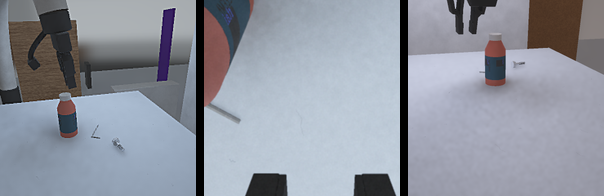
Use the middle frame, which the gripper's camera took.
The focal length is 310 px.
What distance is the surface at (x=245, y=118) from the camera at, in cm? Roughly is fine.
Approx. 24 cm
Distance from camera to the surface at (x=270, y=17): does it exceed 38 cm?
No
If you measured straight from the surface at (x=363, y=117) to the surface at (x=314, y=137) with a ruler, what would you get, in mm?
Approx. 42 mm
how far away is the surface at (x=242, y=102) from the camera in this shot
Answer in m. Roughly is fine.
Approx. 0.23 m
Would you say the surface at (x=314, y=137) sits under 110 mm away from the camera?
No
